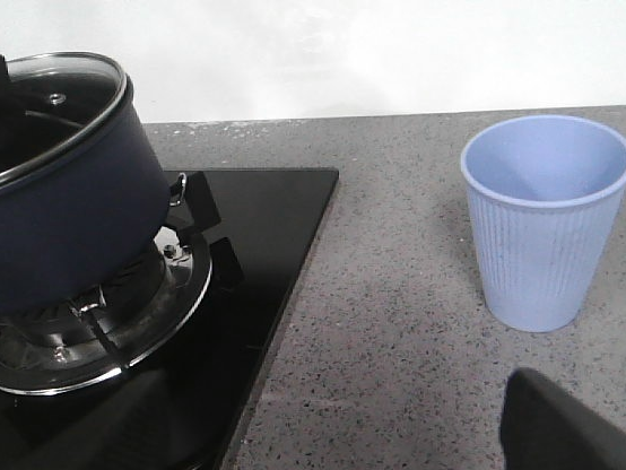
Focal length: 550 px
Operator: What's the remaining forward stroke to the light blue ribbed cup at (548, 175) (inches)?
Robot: 8 in
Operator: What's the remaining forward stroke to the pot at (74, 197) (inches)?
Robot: 8 in
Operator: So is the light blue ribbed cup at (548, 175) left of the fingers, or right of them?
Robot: Right
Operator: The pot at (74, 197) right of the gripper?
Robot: No
